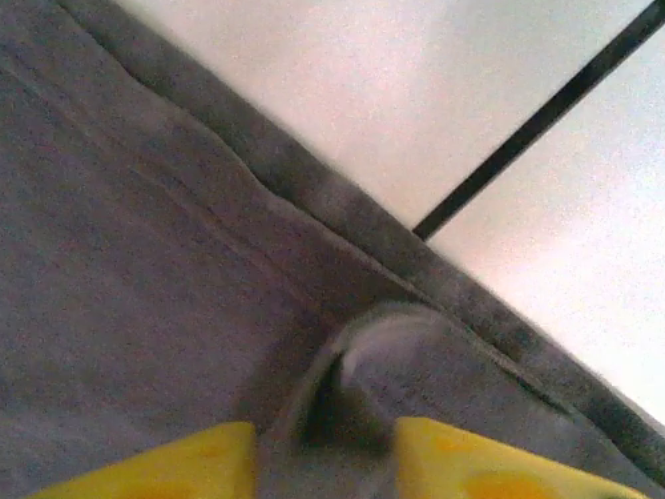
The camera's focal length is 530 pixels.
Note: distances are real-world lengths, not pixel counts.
Operator: Please compute the straight-line distance between pixel (443, 80) and pixel (44, 403).
Robot: About 162 mm.
Operator: Which sits further from the lens, pixel (443, 80) or pixel (44, 403)?
Robot: Pixel (44, 403).
Operator: Are the camera and pixel (20, 401) more than 300 mm apart?
Robot: No.
Operator: What depth does the camera see pixel (580, 362) at?
Robot: About 112 mm.
Operator: From where the camera is, is pixel (290, 447) the more distant one compared to pixel (365, 226)?
Robot: Yes.
